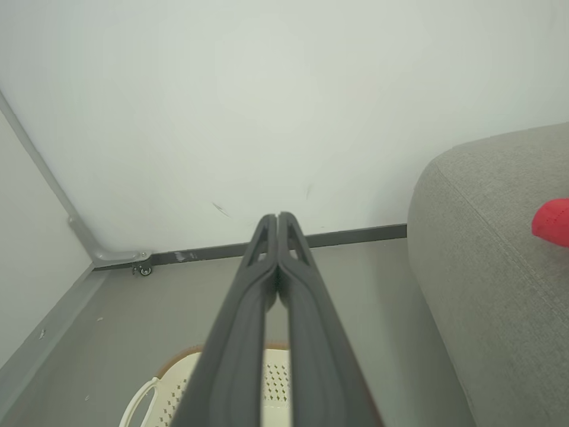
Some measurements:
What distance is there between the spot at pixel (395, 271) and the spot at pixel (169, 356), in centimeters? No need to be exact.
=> 65 cm
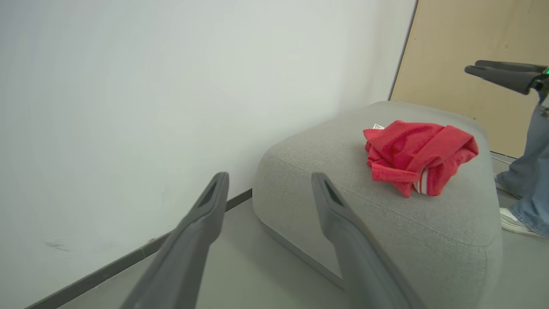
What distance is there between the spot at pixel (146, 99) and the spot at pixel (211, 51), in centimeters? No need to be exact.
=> 23 cm
